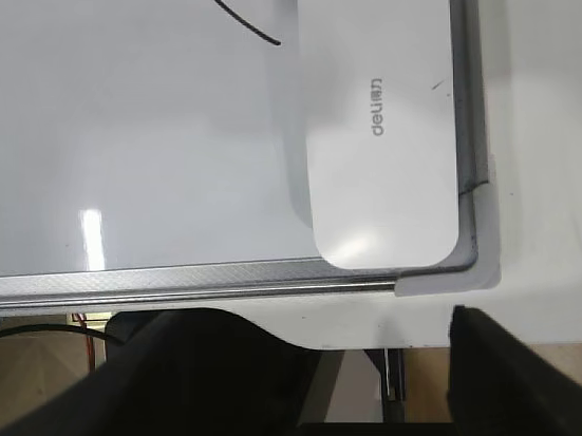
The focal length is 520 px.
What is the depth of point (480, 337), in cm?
10.1
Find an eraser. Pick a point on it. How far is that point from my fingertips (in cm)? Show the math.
Where the fingertips would meet: pixel (316, 342), depth ~ 12.1 cm
Eraser: pixel (388, 136), depth ~ 20.6 cm
Ahead = object depth - fingertip depth = 20.6 - 12.1 = 8.5 cm
Right of the fingertips ~ 2.8 cm
Down from the fingertips ~ -6.4 cm
Straight-line distance = sqrt(ahead**2 + right**2 + down**2) = sqrt(8.5**2 + 2.8**2 + (-6.4)**2) = 11.0 cm
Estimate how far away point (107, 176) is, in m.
0.26
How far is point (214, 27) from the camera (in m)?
0.25
